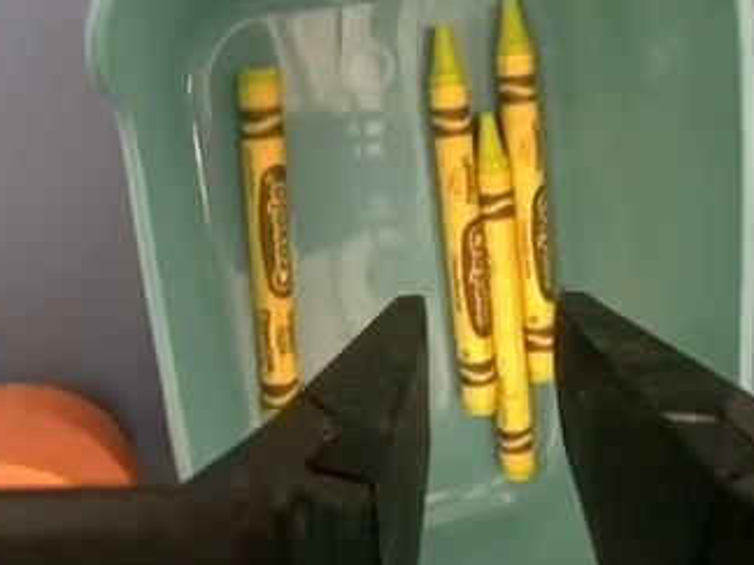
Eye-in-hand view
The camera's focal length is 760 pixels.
the teal tray @ [138, 5] in-plane end effector correction: left by 0.05 m, then up by 0.05 m
